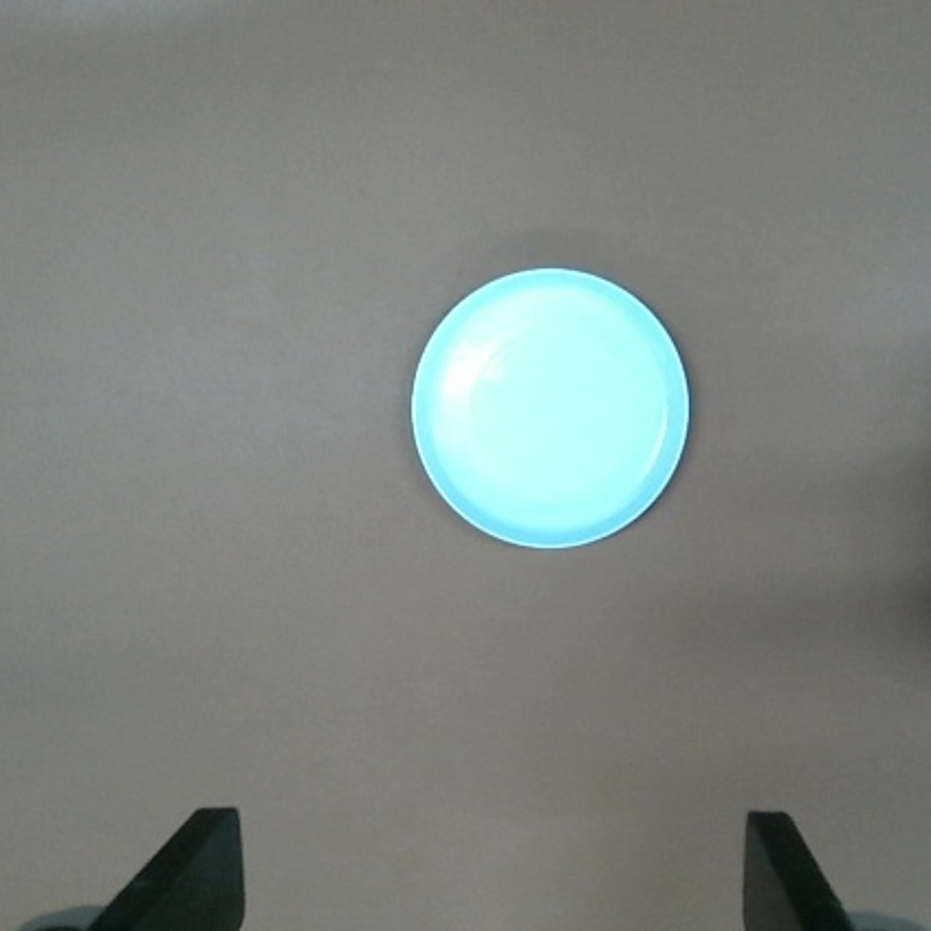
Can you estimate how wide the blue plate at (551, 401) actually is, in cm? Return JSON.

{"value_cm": 18.5}

